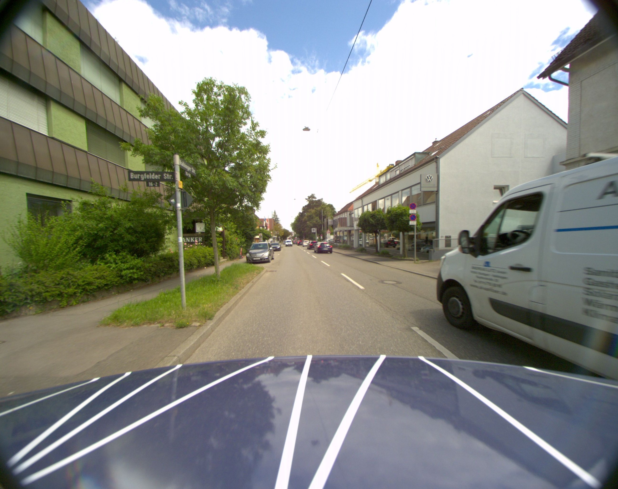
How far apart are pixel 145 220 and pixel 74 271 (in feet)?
8.68

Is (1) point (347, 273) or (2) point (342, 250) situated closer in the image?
(1) point (347, 273)

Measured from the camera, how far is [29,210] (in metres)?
7.05

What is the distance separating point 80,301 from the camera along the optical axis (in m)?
5.43

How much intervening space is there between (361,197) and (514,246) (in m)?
30.4

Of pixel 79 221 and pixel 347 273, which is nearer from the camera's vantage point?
pixel 79 221

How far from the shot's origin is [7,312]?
4.22 m

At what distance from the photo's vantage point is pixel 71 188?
7743mm

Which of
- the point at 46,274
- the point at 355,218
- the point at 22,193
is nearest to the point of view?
the point at 46,274

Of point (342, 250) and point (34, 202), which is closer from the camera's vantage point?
point (34, 202)

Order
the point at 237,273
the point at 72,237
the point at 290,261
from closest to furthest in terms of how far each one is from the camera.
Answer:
the point at 72,237, the point at 237,273, the point at 290,261

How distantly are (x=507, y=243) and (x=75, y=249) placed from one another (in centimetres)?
864

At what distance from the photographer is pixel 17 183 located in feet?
20.7

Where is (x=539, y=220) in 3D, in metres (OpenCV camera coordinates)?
(2.55, -0.29, 2.41)

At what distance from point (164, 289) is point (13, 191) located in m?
4.79

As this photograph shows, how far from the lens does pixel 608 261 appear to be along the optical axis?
5.91 feet

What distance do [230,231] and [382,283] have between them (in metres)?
15.8

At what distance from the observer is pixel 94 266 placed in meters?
6.65

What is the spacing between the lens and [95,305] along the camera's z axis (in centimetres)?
576

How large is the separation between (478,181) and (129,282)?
2056cm

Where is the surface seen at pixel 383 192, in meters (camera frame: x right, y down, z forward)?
(8.32, -6.18, 24.66)

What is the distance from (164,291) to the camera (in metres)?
7.43

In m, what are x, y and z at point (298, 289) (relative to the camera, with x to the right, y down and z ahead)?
(-0.41, 1.46, 7.48)
